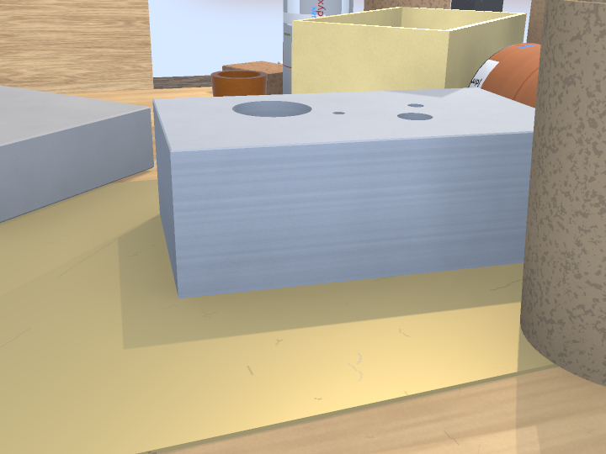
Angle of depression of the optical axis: 21°
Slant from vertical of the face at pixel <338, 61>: 0°
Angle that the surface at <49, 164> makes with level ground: 90°
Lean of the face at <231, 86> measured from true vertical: 3°
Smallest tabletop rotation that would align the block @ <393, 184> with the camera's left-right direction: 15°
